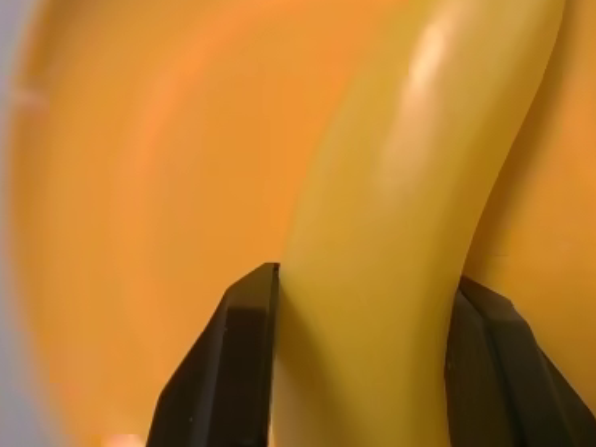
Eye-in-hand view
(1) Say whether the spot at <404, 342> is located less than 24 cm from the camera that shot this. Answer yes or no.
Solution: Yes
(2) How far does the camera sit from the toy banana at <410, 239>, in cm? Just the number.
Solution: 10.5
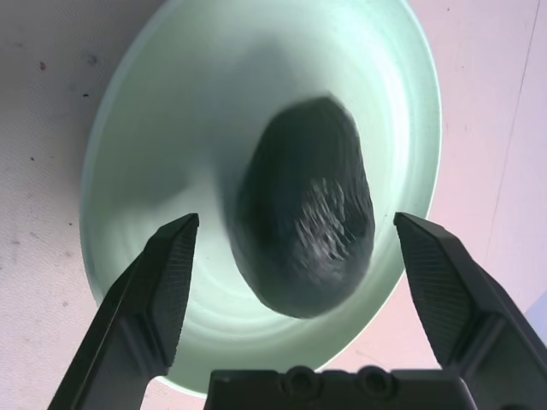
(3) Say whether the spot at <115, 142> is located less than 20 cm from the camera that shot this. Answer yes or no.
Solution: Yes
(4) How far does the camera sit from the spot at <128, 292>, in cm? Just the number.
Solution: 8.0
